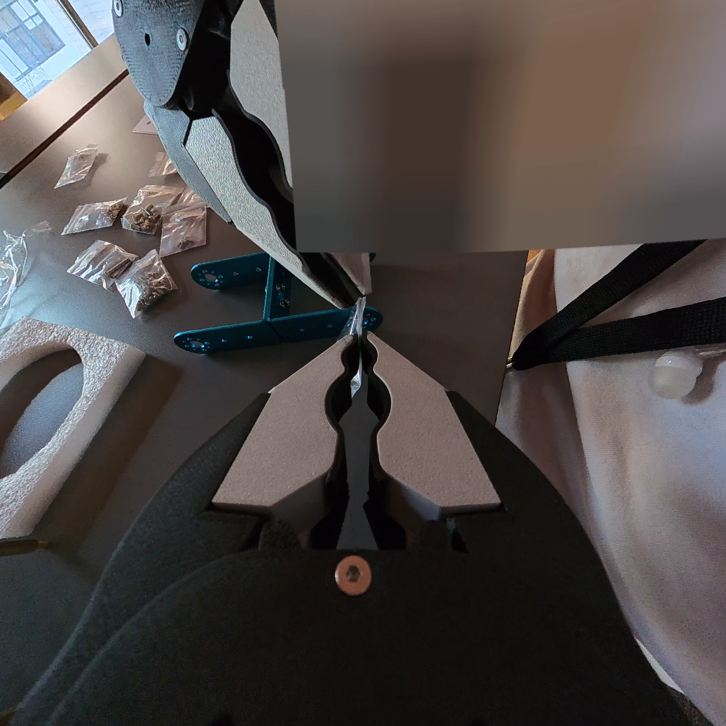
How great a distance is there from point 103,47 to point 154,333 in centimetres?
68.5

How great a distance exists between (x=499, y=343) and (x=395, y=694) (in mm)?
158

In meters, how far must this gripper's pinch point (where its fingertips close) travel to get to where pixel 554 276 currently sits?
0.13

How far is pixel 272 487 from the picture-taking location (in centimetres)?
6.8

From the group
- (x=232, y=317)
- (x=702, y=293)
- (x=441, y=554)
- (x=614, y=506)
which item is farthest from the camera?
(x=232, y=317)

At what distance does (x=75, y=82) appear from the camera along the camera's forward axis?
1.575 feet

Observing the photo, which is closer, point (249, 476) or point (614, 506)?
point (249, 476)

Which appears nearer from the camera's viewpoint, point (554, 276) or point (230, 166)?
point (230, 166)

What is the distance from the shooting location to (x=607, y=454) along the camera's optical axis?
0.443 ft

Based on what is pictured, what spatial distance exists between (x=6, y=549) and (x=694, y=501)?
0.29 m

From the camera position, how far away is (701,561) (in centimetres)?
10.3

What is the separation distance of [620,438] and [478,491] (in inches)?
4.24

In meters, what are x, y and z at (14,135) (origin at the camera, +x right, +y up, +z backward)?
(-0.491, 0.320, -0.429)

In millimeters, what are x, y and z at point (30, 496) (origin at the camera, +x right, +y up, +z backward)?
(-181, -73, -166)

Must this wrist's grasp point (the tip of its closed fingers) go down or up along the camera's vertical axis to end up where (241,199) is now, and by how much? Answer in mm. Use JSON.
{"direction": "up", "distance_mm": 56}

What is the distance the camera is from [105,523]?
0.539ft

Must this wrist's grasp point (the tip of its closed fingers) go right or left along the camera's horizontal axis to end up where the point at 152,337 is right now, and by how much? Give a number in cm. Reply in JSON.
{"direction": "left", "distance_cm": 14.9}

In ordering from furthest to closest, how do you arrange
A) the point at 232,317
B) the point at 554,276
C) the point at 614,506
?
the point at 232,317 → the point at 554,276 → the point at 614,506

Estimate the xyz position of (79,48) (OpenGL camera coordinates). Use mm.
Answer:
(-2509, 2777, -2693)

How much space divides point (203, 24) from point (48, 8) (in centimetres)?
440.5

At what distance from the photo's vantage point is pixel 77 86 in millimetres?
470

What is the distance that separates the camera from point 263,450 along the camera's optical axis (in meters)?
0.08

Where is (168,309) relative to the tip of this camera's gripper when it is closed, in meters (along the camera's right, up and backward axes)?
(-0.145, 0.026, -0.075)

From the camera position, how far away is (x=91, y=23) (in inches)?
106.96

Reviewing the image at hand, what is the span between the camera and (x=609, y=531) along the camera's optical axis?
0.13 metres

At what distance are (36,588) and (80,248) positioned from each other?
0.892 ft
